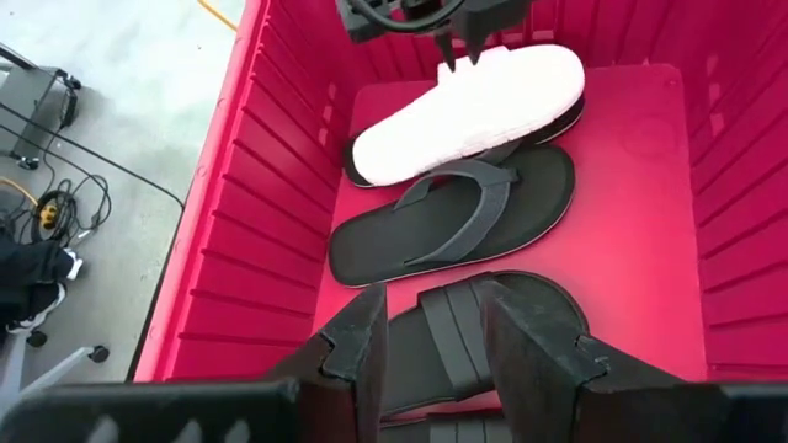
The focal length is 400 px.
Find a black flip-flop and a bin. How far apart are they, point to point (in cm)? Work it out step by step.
Black flip-flop: pixel (458, 223), depth: about 41.3 cm
Bin: pixel (663, 250), depth: about 38.1 cm
Gap in the image plane: about 19.4 cm
Depth gap = 41.3 - 38.1 = 3.2 cm
Total distance = sqrt(gap in the image plane^2 + depth gap^2) = sqrt(19.4^2 + 3.2^2) = 19.7 cm
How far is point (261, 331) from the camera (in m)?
0.380
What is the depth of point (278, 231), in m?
0.401
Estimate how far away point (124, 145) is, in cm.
222.6
